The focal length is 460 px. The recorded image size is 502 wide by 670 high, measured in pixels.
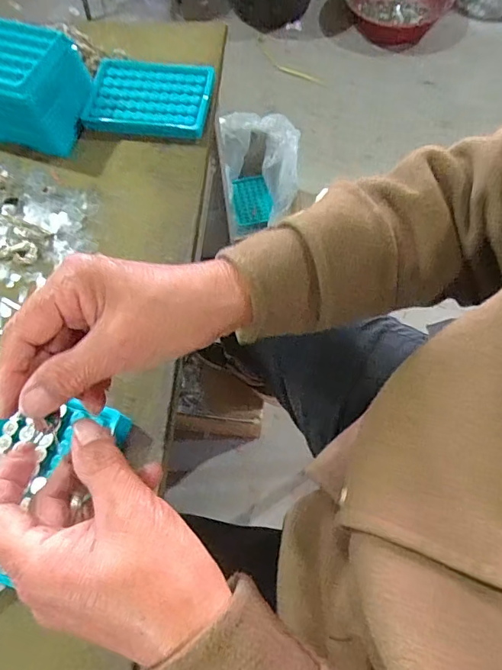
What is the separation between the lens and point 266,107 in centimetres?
152.9

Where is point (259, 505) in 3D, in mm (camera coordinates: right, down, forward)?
(20, 386, 1041)

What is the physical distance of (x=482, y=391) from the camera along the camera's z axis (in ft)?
0.694

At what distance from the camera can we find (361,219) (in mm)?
268

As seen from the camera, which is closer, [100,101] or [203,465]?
[100,101]

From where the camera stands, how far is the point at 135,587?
19.1cm

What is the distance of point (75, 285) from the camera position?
0.227 metres

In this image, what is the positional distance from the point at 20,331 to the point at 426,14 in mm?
1876

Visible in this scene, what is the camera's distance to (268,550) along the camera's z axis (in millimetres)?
542

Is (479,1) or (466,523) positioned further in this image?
(479,1)

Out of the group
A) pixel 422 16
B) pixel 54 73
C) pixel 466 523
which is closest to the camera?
pixel 466 523

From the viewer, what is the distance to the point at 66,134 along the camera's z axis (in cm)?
48.4

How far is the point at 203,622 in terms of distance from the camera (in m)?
0.188

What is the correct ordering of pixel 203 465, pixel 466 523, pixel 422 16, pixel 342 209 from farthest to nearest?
pixel 422 16
pixel 203 465
pixel 342 209
pixel 466 523

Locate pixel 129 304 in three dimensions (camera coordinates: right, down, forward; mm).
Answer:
(-61, -15, 229)

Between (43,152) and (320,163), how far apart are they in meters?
1.058

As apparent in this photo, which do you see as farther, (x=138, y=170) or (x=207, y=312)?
(x=138, y=170)

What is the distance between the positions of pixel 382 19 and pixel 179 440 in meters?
1.615

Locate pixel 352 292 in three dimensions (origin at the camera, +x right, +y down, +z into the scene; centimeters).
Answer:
(6.3, -2.6, 28.8)

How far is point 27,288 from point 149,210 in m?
0.140

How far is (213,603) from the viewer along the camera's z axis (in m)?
0.197

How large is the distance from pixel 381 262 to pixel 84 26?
72.44 inches

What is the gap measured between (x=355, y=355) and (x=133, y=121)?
13.58 inches
